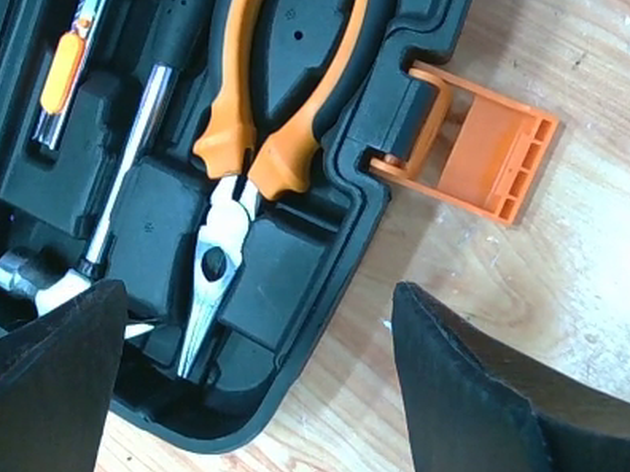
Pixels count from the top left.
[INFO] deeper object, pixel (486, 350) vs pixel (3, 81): Pixel (3, 81)
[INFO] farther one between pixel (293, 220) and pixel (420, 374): Pixel (293, 220)
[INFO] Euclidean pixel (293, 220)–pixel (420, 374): 87 millimeters
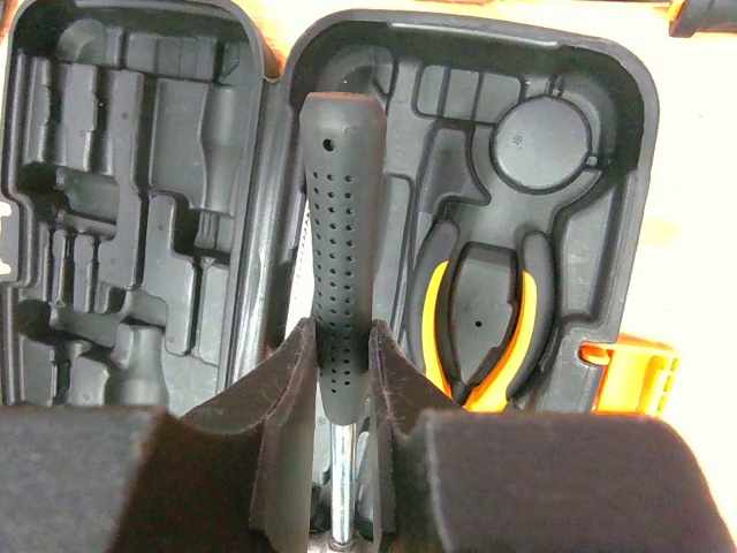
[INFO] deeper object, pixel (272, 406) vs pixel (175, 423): Pixel (272, 406)
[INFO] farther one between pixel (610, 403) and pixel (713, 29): Pixel (610, 403)
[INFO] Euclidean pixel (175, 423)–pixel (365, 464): 183 millimeters
